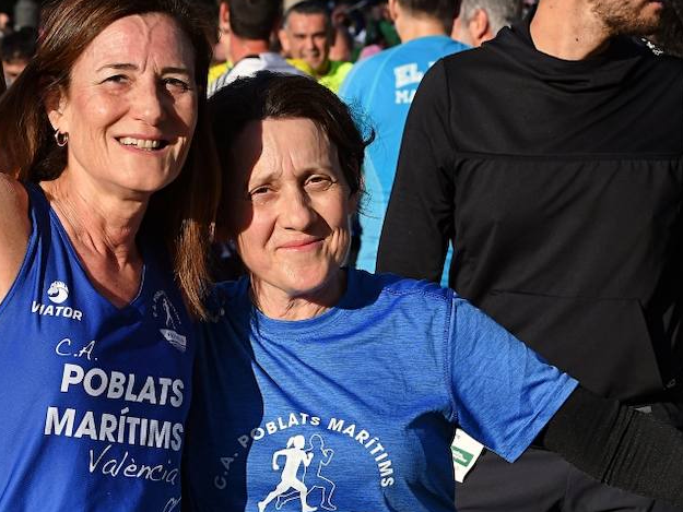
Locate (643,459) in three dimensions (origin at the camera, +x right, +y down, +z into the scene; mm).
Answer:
(469, 318, 2849)

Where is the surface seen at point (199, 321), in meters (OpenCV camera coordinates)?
(-0.22, 0.10, 2.74)

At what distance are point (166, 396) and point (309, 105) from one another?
54 centimetres

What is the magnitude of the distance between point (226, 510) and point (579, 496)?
1.17 m

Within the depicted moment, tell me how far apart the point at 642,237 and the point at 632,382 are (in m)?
0.29

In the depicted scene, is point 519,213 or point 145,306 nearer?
point 145,306

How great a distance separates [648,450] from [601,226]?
36.8 inches

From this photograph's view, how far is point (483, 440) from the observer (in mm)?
2851

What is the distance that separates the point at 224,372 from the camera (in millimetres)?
2761

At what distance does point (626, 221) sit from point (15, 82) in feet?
4.85

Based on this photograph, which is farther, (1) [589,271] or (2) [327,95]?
(1) [589,271]

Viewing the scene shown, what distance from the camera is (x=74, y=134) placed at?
2597 millimetres

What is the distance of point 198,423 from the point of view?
2741 mm

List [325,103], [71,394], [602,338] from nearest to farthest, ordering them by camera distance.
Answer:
[71,394] → [325,103] → [602,338]

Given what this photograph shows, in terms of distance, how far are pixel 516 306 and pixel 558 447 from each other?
3.02 ft

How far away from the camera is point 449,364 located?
280cm

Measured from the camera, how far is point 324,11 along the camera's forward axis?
1005 cm

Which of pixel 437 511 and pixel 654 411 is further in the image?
pixel 654 411

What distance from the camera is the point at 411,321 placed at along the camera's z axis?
2.81 meters

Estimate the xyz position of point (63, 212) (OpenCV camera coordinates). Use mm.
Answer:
(-399, -64, 2572)

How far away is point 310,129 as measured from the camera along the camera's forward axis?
2809mm

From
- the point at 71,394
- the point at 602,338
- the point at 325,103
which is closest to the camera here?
the point at 71,394

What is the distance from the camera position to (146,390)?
8.35 ft
